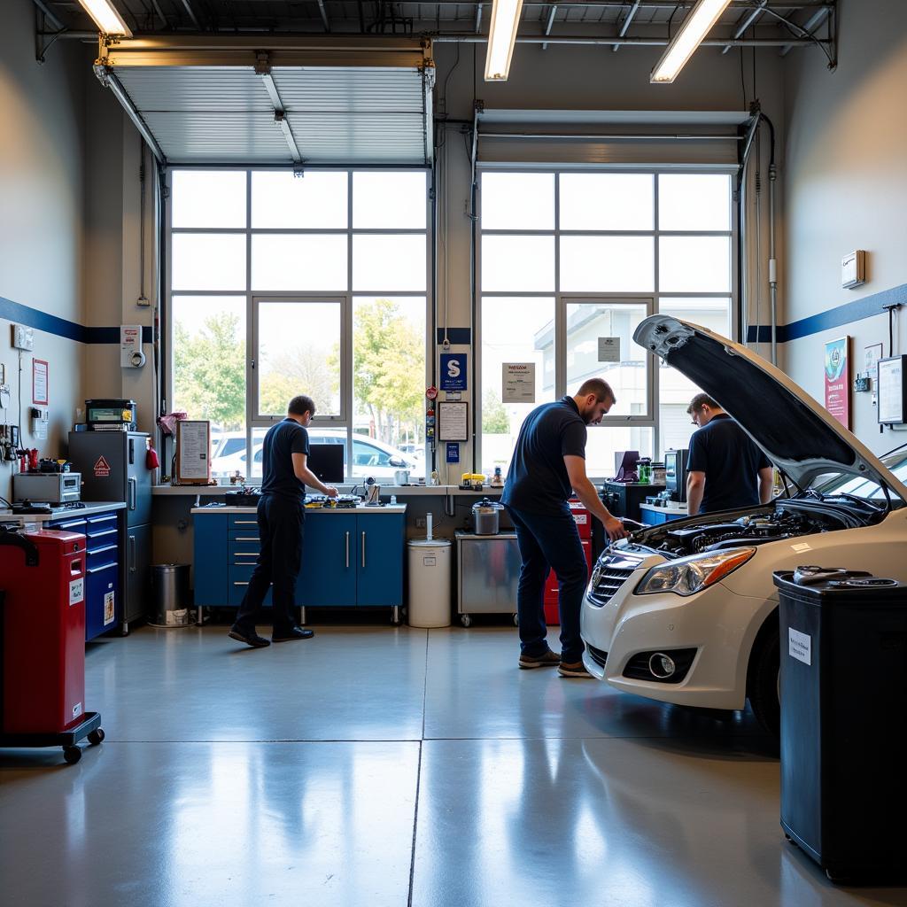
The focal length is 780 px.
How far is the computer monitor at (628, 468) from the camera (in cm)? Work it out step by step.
Edges: (626, 450), (626, 482)
Real size ≈ 26.2 cm
Apparent size = 482 − 450 = 32 px
Depth = focal length × real size / apparent size = 780 × 26.2 / 32 = 638.6 cm
